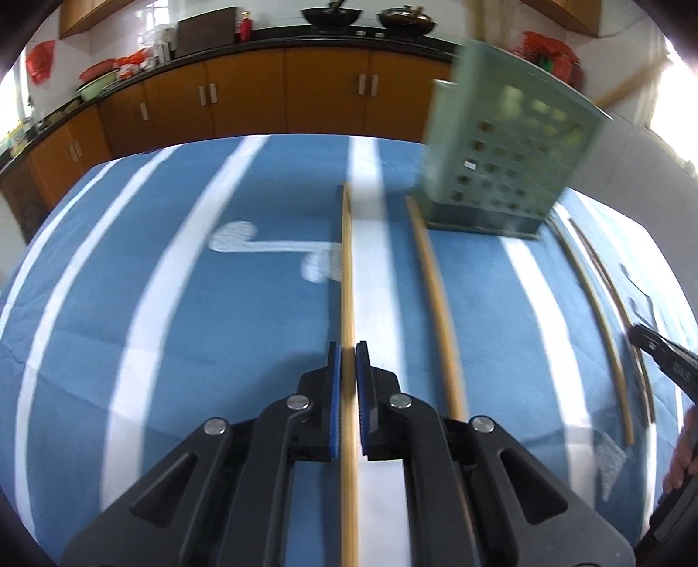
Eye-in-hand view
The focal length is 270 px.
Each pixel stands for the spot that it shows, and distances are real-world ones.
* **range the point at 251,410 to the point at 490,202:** 205mm
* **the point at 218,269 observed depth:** 155mm
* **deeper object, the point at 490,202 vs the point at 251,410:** the point at 490,202
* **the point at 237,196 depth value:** 202mm
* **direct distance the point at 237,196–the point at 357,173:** 110mm
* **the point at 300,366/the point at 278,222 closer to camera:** the point at 300,366
